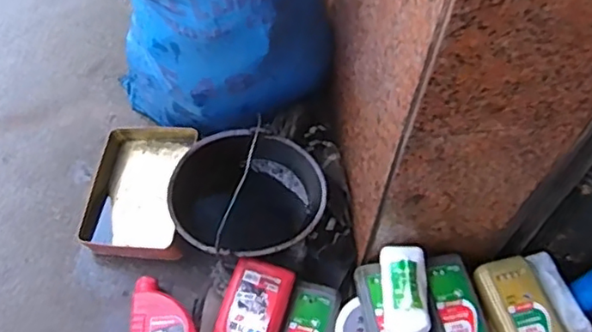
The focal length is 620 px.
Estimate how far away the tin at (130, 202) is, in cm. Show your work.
Edge pixels: (145, 127), (128, 258)
Real size ≈ 28.1 cm
Size in the image = √((145 - 128)² + (258 - 127)²) = 132 px
Depth = focal length × real size / size in the image = 620 × 28.1 / 132 = 132.0 cm
